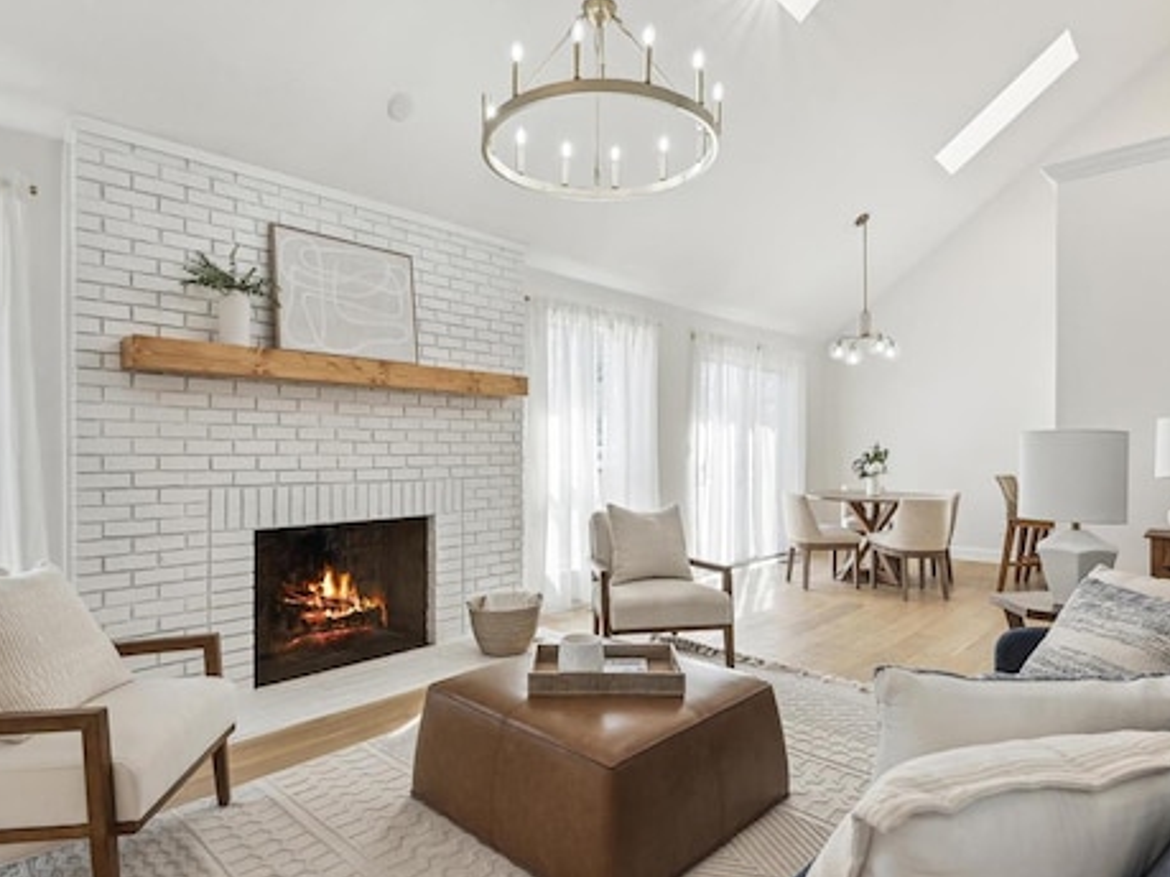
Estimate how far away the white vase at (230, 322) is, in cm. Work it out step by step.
Edge pixels: (232, 291), (232, 345)
Physical size ≈ 23.9 cm
Size in pixels = 345 − 291 = 54 px
Focal length ≈ 740 px
Depth = focal length × physical size ÷ size in pixels = 740 × 23.9 ÷ 54 = 327.5 cm
